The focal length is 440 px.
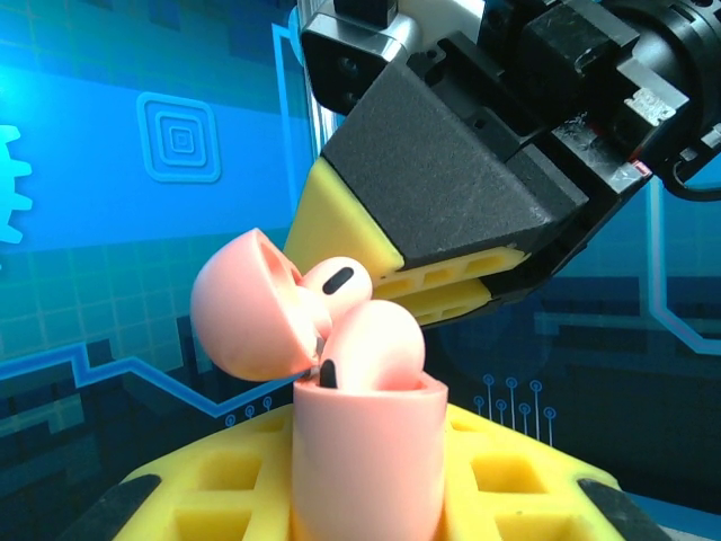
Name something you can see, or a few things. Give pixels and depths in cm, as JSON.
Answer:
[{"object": "pink charging case", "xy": [366, 451], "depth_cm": 5.7}]

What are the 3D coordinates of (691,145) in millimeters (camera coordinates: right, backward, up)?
(102, -133, 38)

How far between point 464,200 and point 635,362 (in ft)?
1.962

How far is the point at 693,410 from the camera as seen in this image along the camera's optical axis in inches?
21.30

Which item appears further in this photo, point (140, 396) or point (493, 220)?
point (140, 396)

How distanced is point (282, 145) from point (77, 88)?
31.4cm

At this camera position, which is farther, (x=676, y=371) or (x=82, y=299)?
(x=676, y=371)

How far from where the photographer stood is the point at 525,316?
648 millimetres

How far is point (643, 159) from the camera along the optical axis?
0.394 feet

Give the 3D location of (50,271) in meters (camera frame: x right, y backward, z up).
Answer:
(-0.337, -0.472, -0.001)

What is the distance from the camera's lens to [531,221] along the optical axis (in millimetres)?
95

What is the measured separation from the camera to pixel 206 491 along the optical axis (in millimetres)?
64

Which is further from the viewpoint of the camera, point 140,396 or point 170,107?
point 170,107

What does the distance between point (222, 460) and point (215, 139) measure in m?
0.641

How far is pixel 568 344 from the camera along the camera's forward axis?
0.618m

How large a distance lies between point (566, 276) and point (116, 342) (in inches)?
23.27

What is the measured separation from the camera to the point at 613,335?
1.908 feet

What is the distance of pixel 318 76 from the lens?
0.562 feet
